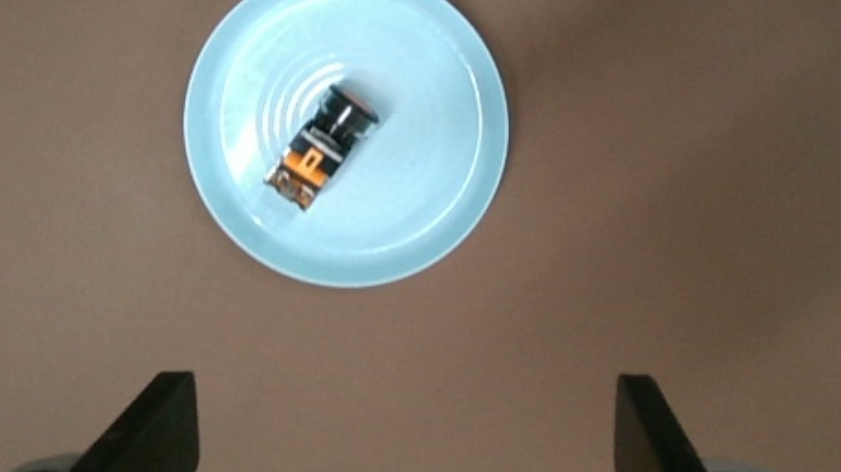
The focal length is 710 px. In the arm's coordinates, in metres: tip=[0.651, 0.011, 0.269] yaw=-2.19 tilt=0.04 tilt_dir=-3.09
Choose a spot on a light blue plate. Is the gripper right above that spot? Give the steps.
Light blue plate: pixel (415, 186)
Spot straight below the gripper: (424, 194)
Gap right in the picture ≈ -0.004 m
Gap up in the picture ≈ 0.006 m
Picture right, in the arm's axes = (cos(yaw), sin(yaw)) = (cos(-2.19), sin(-2.19)) = (-0.580, -0.814)
Picture up, in the arm's axes = (-sin(yaw), cos(yaw)) = (0.814, -0.580)
Move = gap right · picture right + gap up · picture up = -0.004 · (-0.580, -0.814) + 0.006 · (0.814, -0.580) = (0.007, 0.000) m
New position = tip + move = (0.651, 0.011) + (0.007, 0.000) = (0.658, 0.011) m
Length of the move = √(0.007² + 0.000²) = 0.007 m
Lined up (within 0.02 m)? 0.007 < 0.02, so yes
